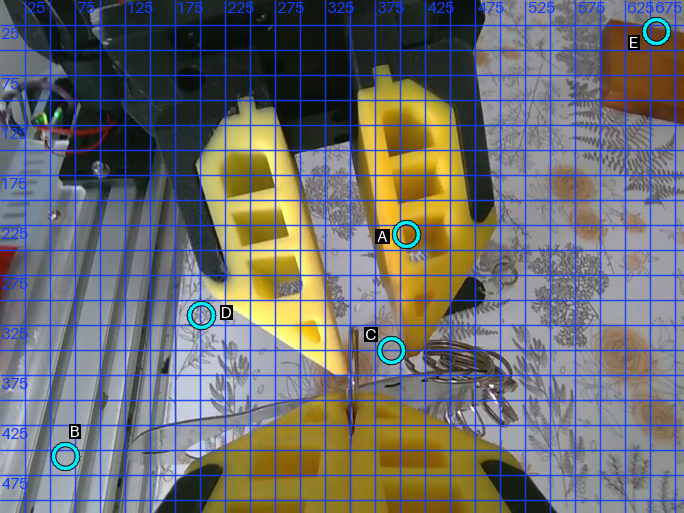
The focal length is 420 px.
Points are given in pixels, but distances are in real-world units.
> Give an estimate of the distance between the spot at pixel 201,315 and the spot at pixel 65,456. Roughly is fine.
0.11 m
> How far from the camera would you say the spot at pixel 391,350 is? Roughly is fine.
0.28 m
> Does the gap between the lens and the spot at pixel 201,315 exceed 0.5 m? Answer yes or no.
no
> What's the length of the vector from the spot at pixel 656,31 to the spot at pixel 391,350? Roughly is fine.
0.45 m
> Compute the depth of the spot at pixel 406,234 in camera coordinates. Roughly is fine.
0.10 m
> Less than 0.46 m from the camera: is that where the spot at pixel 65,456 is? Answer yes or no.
yes
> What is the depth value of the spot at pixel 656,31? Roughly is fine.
0.43 m
